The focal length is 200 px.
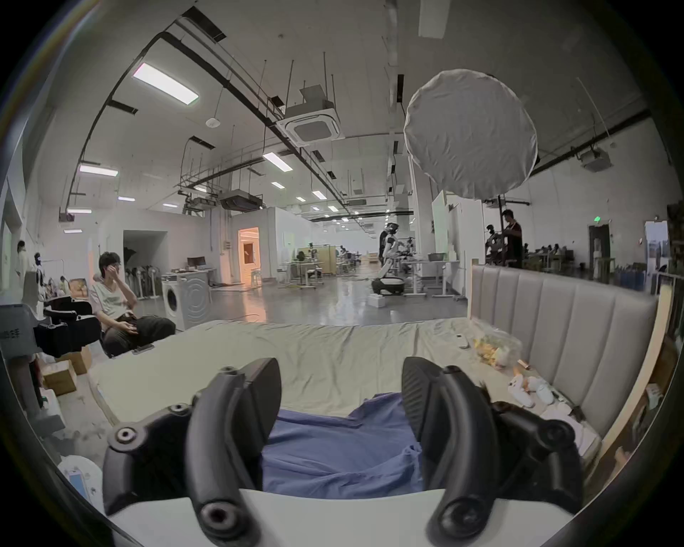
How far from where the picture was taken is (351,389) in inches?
24.16

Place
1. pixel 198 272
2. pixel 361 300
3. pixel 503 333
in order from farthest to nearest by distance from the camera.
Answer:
pixel 361 300
pixel 198 272
pixel 503 333

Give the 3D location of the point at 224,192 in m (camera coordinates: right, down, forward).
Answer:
(-4.575, -3.157, 6.608)

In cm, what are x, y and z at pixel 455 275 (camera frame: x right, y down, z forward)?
(237.3, 3.7, 384.1)

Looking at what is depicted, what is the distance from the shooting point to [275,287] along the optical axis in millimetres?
6118

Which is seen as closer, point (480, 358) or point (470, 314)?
point (480, 358)

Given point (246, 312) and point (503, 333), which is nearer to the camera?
point (503, 333)

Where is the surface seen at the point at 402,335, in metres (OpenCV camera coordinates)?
(0.329, 0.337, 1.044)

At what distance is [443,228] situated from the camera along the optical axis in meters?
3.879

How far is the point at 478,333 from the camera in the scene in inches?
34.49

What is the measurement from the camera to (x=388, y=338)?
1.024 metres

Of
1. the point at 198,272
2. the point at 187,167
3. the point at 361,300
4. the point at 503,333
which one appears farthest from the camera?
the point at 187,167

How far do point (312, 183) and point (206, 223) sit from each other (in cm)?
463.0

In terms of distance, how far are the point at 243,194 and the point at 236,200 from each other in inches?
14.60

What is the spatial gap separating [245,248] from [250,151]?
3713 mm

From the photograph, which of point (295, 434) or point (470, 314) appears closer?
point (295, 434)

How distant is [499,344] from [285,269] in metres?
7.174

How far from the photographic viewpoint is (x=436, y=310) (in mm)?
2956

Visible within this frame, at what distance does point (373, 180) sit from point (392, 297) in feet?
17.755

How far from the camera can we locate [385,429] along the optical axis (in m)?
0.417

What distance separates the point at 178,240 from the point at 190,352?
7.185 m

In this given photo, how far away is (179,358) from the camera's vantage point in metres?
0.754

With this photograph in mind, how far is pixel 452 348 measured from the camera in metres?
0.804
